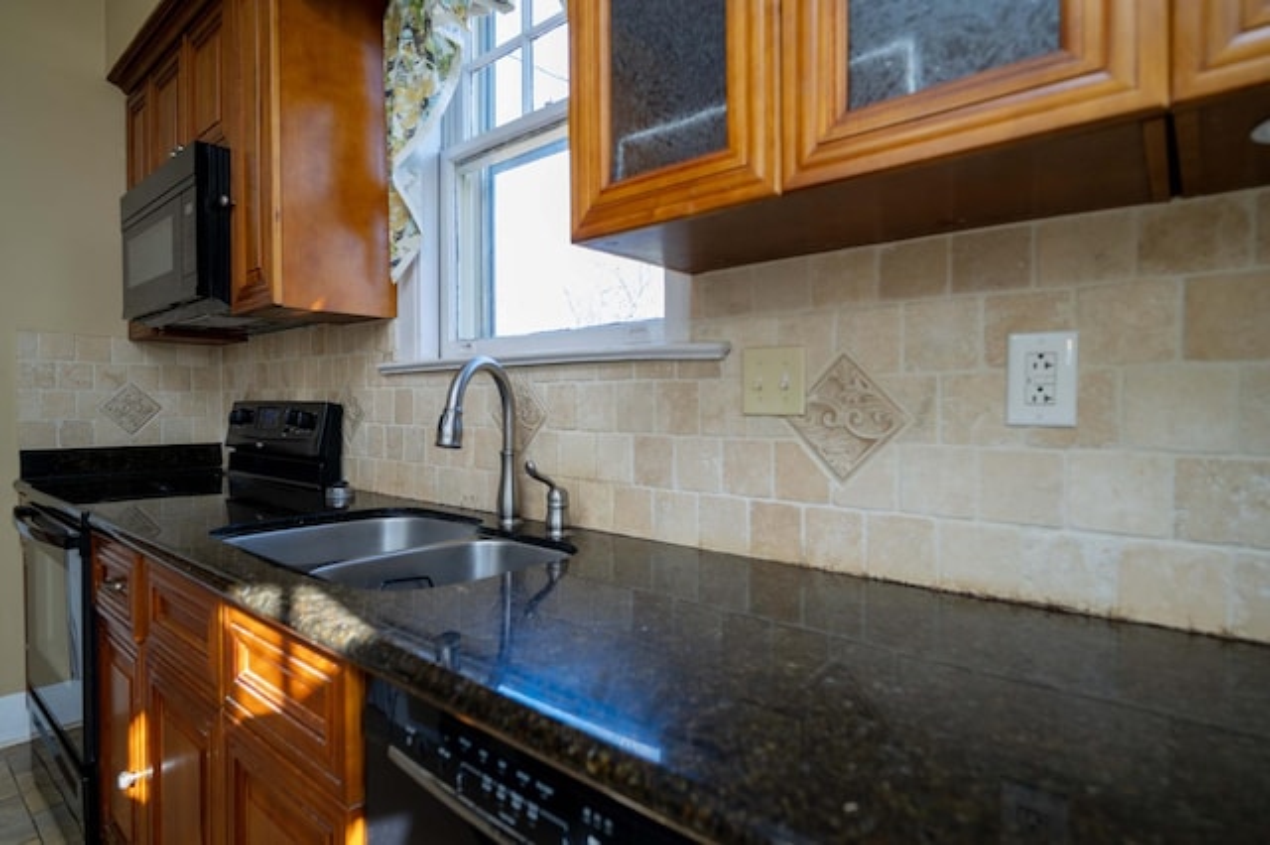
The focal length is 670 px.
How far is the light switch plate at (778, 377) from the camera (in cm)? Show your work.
Edge pixels: (774, 346), (774, 416)
Real span ≈ 11.7 cm
Span in the image = 416 - 346 = 70 px
Distance = focal length · real span / span in the image = 670 · 11.7 / 70 = 112.0 cm
